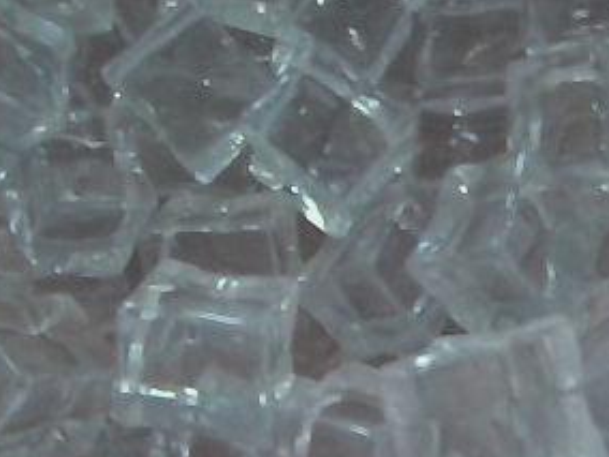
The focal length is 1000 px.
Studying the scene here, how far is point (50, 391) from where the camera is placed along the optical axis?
15.6 centimetres

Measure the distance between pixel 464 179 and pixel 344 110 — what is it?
0.078 feet

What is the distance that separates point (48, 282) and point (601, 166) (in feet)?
0.308

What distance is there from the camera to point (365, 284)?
6.55 inches

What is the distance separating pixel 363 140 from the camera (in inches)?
6.71

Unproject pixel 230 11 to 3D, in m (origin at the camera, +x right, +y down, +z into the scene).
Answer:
(-0.013, -0.038, 0.175)

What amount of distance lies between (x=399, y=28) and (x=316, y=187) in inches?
1.29

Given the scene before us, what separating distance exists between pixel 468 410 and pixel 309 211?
1.76 inches

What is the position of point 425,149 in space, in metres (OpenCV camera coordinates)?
(0.021, -0.014, 0.174)

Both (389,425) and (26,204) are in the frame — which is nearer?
(389,425)

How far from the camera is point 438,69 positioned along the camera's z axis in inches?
7.02

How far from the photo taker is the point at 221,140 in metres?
0.173

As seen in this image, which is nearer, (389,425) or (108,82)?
(389,425)

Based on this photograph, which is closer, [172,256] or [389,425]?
[389,425]

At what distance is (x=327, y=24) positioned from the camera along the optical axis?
6.88 inches

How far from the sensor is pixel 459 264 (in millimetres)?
161

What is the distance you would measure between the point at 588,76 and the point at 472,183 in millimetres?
28

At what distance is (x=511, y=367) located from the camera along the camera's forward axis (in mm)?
144

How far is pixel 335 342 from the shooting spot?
0.167 metres

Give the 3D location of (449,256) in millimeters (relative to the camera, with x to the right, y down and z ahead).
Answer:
(24, 5, 162)
